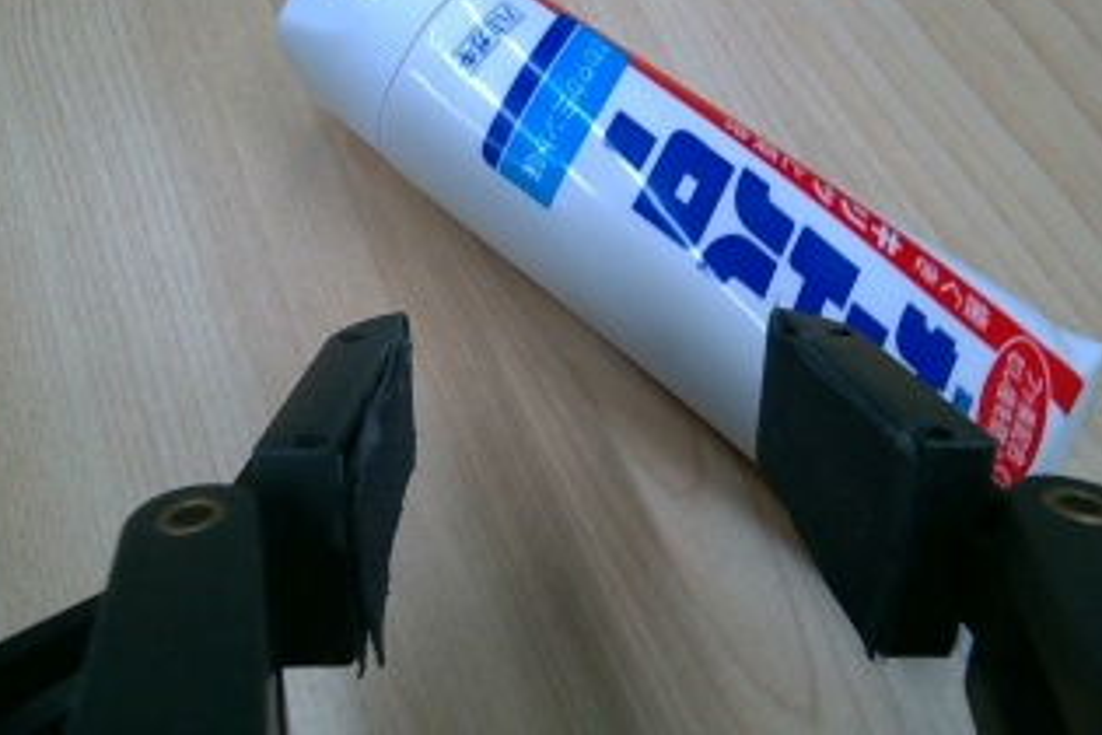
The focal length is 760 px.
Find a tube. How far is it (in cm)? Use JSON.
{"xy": [627, 180], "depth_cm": 12.0}
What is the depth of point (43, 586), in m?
0.130
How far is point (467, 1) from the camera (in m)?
0.124
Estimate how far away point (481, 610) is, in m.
0.129
